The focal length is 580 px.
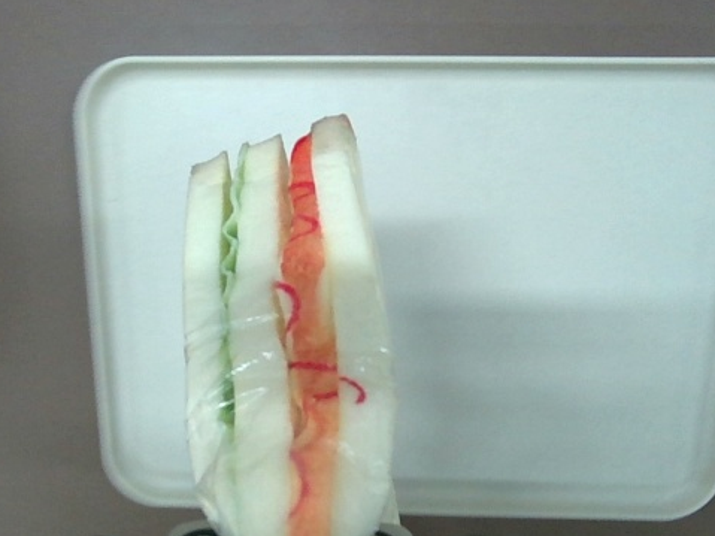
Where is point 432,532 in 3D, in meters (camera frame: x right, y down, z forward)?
(0.048, 0.170, 0.361)

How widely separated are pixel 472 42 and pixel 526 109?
46 mm

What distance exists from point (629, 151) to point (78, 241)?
0.32m

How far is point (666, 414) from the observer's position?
34.7 cm

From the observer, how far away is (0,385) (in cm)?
35.5

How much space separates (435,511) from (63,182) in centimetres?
30.1

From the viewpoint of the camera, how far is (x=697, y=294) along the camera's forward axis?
1.104 ft

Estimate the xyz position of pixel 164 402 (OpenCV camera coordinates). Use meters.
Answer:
(-0.120, 0.084, 0.352)

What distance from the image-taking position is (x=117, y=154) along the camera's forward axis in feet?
1.09

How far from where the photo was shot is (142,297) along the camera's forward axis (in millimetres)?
343

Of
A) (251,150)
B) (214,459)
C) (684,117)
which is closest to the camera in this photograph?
(214,459)

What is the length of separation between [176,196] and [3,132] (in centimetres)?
10.7

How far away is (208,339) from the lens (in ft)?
0.45

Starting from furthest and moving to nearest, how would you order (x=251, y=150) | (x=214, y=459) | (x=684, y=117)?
(x=684, y=117)
(x=251, y=150)
(x=214, y=459)

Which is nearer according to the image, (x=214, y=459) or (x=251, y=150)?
(x=214, y=459)

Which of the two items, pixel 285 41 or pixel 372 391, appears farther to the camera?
pixel 285 41

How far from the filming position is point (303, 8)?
12.67 inches

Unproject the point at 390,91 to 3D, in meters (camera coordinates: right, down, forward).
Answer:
(0.018, -0.096, 0.325)

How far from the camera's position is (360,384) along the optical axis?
0.13 metres

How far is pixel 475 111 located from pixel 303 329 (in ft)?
0.75

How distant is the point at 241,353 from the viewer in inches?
5.21

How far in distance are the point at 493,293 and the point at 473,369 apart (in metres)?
0.05

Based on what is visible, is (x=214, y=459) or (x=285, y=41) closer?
(x=214, y=459)
